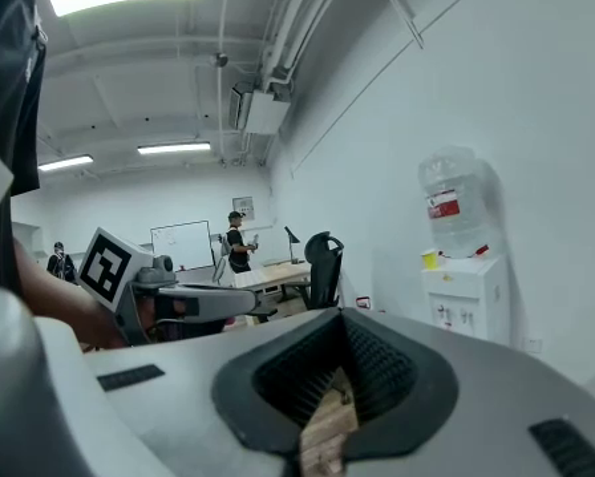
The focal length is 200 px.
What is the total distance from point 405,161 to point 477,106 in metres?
0.529

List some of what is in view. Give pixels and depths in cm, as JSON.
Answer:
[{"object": "dispenser", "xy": [465, 292], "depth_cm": 58.3}]

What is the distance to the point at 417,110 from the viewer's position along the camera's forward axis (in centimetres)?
85.9

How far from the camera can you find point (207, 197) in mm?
4262

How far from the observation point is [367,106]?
125.1 centimetres

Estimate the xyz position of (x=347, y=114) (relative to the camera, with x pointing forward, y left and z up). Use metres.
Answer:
(1.500, -0.399, 1.076)

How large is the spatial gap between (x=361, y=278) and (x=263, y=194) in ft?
11.421

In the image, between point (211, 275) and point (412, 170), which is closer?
point (412, 170)

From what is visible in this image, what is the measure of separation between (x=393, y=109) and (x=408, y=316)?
146.6 centimetres

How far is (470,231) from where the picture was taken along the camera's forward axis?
595 mm

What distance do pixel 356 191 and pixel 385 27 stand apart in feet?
4.346

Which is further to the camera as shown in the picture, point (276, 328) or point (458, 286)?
point (458, 286)

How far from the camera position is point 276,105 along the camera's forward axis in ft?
7.620

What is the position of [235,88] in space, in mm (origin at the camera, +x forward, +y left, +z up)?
(2061, 843, 1767)

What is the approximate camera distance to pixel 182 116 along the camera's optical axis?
2918 millimetres

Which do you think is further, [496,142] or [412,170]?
[412,170]

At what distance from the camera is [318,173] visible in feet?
7.353

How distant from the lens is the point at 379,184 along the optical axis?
132.5 cm
